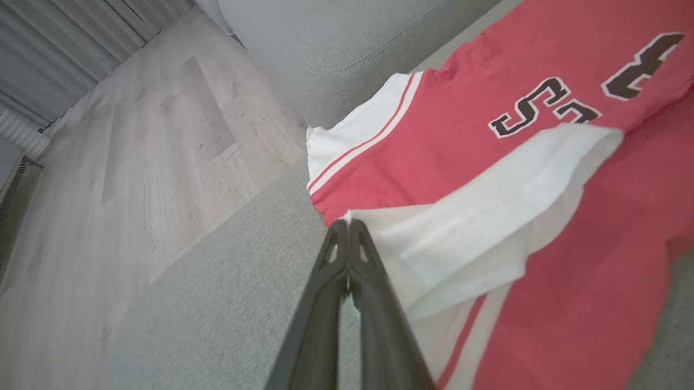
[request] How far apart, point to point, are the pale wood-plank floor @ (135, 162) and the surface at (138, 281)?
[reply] 738 millimetres
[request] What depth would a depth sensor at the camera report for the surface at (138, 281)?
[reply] 848 millimetres
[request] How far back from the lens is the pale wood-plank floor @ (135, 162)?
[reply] 1287 millimetres
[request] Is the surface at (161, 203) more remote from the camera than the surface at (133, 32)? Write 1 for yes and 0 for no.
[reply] 0
